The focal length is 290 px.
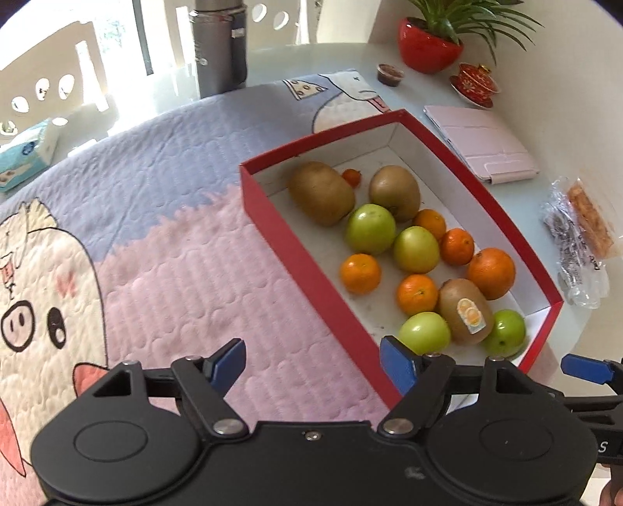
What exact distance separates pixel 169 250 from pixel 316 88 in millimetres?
311

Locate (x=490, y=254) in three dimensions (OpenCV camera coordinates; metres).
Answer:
(0.183, -0.019, 0.258)

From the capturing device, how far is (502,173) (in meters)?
0.406

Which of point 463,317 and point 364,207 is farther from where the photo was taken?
point 364,207

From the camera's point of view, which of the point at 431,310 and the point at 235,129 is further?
the point at 235,129

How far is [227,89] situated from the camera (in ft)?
1.176

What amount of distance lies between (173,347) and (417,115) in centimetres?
51.1

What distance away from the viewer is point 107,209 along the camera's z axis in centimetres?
26.8

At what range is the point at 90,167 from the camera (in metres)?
0.279

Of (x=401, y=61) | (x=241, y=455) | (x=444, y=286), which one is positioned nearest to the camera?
(x=241, y=455)

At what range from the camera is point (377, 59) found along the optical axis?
513 mm

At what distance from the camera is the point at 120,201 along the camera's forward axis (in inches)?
10.82

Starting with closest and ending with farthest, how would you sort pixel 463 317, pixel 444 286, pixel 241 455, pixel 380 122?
pixel 241 455, pixel 463 317, pixel 444 286, pixel 380 122

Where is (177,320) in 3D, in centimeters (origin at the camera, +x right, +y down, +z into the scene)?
(-12.1, 4.3, 23.9)

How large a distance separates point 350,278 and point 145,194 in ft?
0.798

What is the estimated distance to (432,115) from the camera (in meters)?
0.432

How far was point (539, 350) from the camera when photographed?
0.208 metres

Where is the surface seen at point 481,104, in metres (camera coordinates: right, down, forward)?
(0.370, -0.370, 0.480)

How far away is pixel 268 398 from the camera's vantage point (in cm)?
22.6

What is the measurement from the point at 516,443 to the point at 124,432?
90 millimetres

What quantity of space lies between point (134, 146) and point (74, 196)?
10.3 centimetres

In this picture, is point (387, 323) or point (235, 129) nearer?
point (387, 323)

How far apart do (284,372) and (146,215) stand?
21.8 cm
